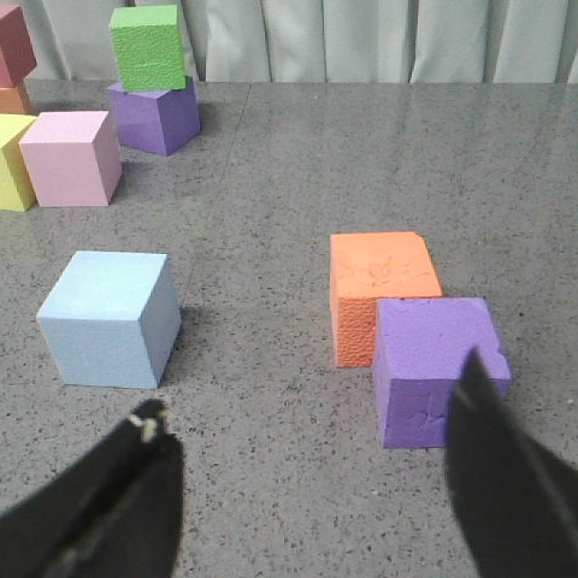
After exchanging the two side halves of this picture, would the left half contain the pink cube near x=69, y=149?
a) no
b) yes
a) no
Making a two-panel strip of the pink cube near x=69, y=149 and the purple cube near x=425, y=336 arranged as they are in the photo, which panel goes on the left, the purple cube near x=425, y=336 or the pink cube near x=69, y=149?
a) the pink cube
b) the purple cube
a) the pink cube
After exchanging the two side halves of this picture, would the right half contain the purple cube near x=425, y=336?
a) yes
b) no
b) no
